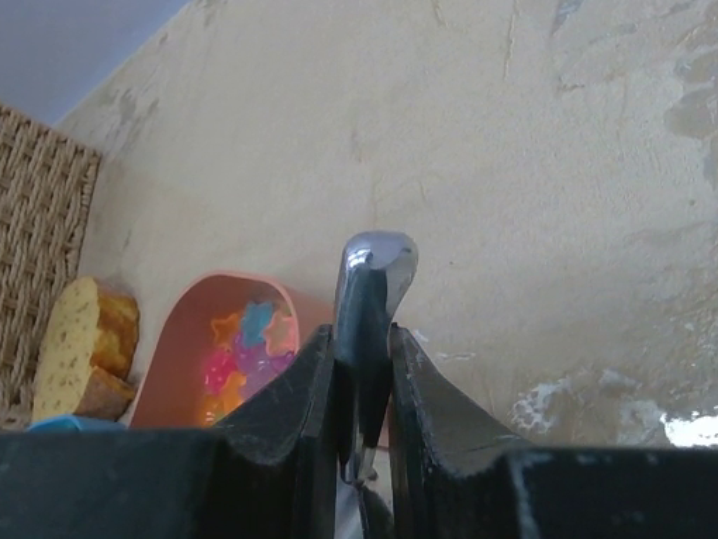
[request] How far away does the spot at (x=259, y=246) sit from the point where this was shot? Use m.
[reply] 0.32
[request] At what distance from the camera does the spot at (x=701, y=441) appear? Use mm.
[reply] 157
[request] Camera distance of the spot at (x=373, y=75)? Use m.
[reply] 0.30
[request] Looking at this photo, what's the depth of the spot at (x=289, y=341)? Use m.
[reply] 0.25
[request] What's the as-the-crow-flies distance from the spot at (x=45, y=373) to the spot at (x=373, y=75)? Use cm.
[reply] 30
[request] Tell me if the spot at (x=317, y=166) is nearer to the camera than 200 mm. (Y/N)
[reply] N
